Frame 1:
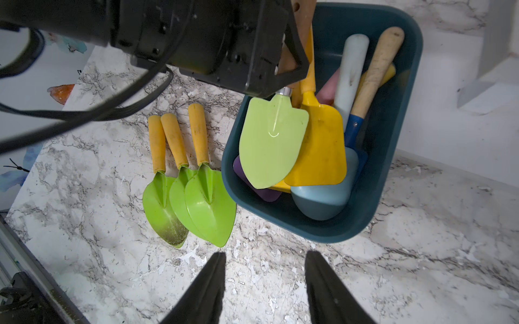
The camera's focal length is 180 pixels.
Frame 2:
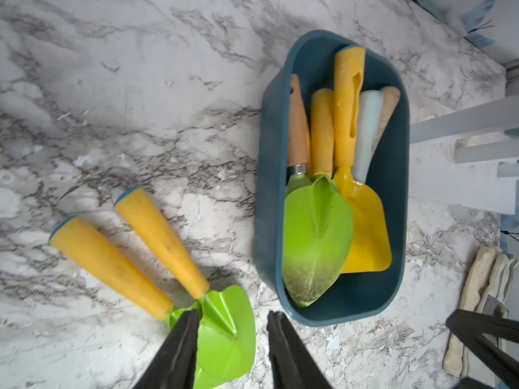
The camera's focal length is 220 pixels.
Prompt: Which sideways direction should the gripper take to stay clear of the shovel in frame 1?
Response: right

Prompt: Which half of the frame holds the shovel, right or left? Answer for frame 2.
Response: right

